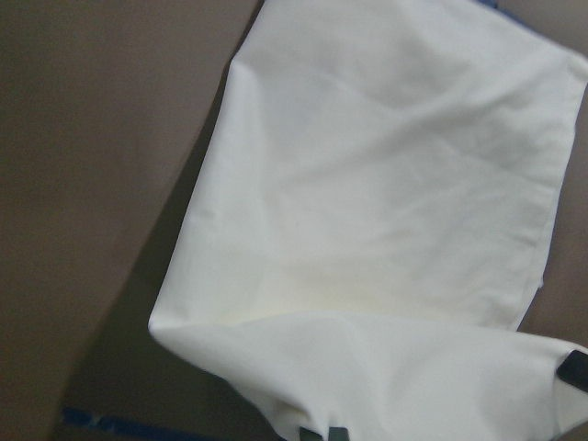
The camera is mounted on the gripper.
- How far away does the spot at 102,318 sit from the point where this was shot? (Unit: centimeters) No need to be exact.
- About 27 cm.
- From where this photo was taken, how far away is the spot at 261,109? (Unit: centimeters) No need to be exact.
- About 29 cm.
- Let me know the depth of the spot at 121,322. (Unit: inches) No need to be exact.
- About 11 in.
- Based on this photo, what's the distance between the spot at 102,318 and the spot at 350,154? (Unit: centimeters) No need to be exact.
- About 20 cm.
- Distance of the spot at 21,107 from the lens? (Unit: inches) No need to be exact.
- About 10 in.
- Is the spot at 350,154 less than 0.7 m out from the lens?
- Yep.
